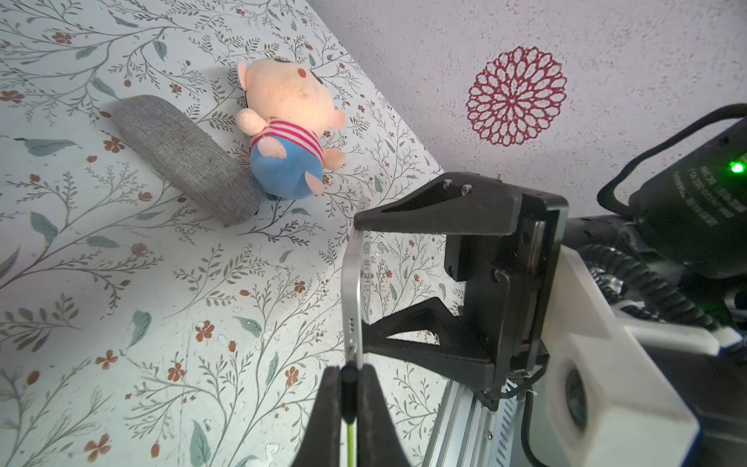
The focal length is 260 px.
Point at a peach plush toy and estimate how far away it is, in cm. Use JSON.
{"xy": [291, 112], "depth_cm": 31.8}
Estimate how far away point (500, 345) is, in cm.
14.6
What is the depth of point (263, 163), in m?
0.289
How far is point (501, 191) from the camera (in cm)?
12.3
